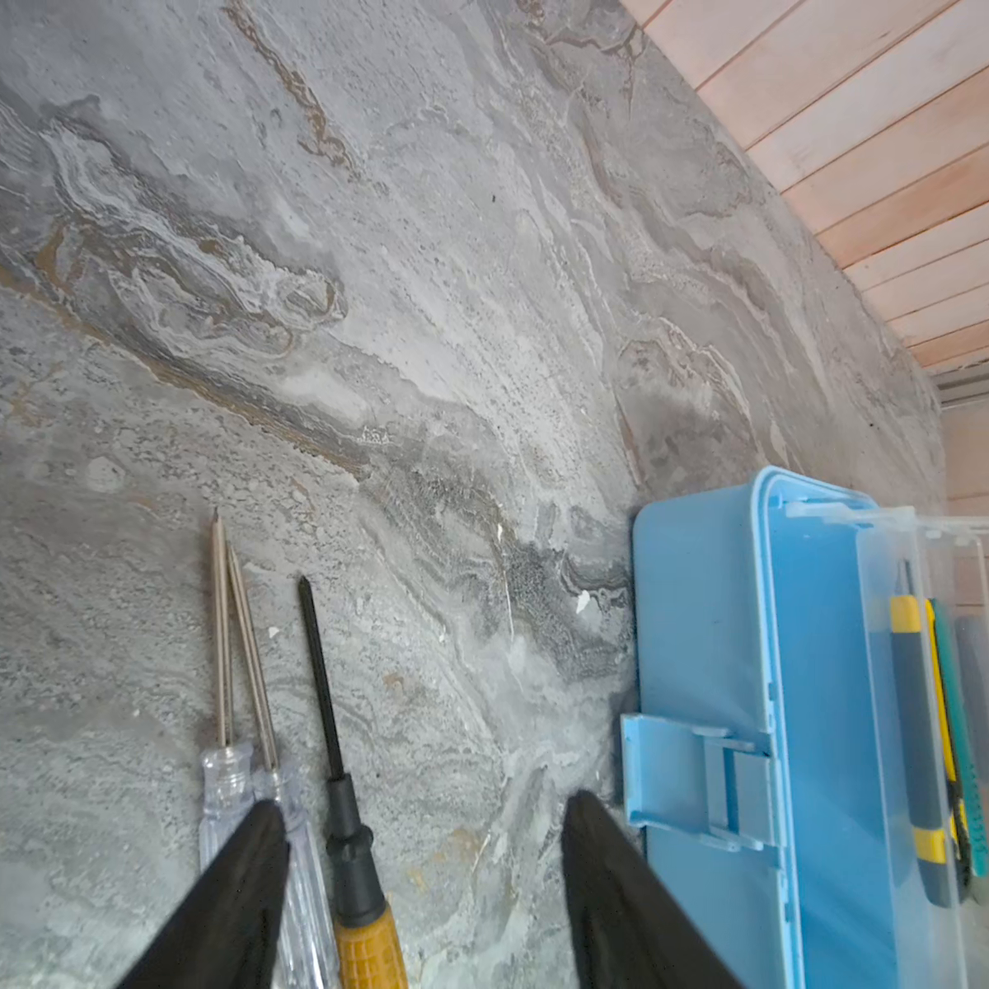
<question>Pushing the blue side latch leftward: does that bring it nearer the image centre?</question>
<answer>yes</answer>
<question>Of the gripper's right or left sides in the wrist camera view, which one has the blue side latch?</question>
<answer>right</answer>
